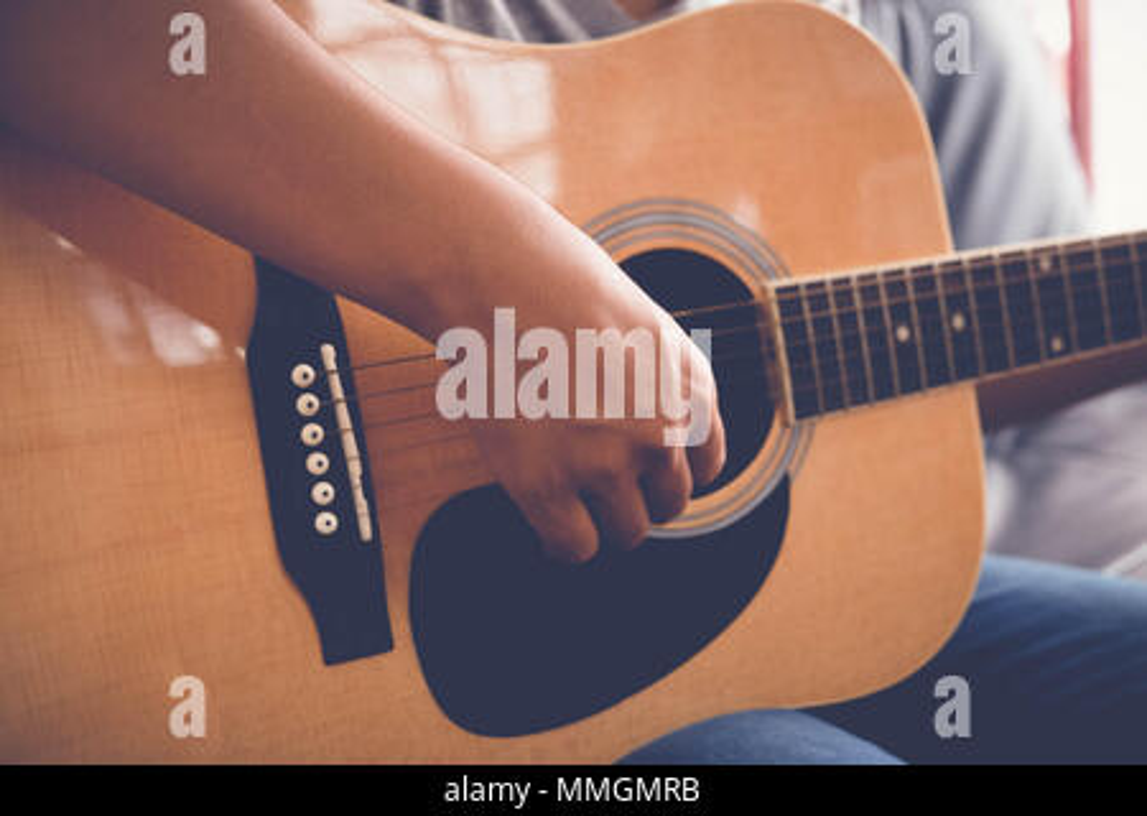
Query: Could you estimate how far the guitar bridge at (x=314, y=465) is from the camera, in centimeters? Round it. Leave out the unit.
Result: 38
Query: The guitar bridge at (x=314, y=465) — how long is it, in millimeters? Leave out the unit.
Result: 155
